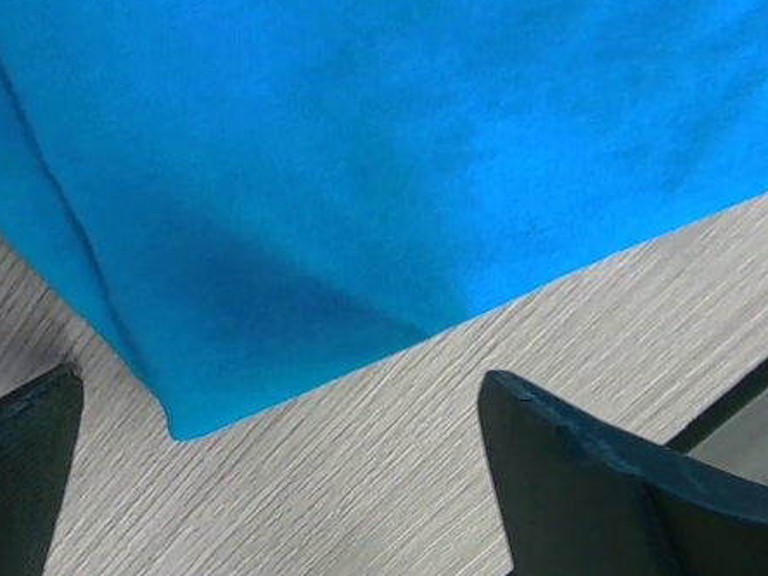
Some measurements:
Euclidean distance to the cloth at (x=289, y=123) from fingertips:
5.8 centimeters
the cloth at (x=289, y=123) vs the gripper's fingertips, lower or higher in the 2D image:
higher
